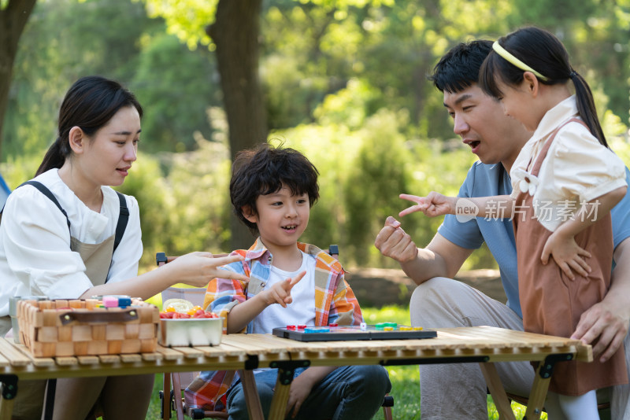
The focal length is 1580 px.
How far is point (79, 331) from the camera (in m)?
4.075
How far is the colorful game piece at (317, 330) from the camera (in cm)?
495.1
